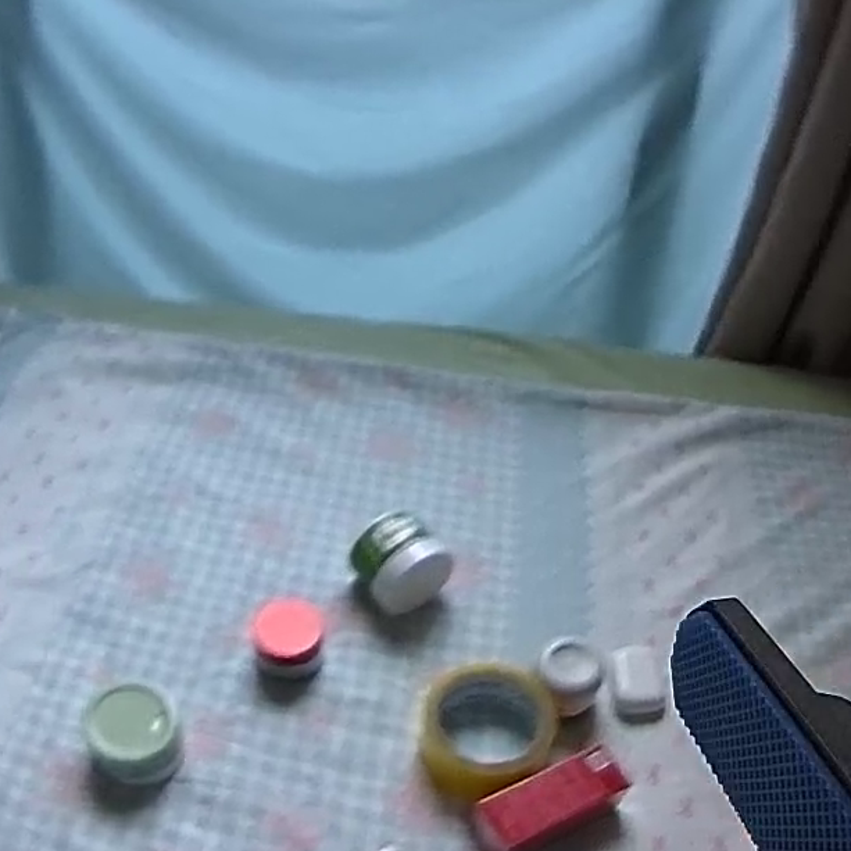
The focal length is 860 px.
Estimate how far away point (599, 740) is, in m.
0.570
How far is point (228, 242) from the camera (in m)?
1.253
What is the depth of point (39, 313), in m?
1.020
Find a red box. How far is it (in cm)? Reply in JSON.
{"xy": [576, 790], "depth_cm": 50.1}
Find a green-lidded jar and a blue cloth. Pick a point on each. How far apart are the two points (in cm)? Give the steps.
Green-lidded jar: at (399, 558), depth ≈ 64.7 cm
Blue cloth: at (290, 50), depth ≈ 107.7 cm
Difference in the image plane ≈ 56.9 cm
Depth difference = 107.7 − 64.7 = 43.0 cm
Straight-line distance = √(difference in the image plane² + depth difference²) = √(56.9² + 43.0²) = 71.3 cm
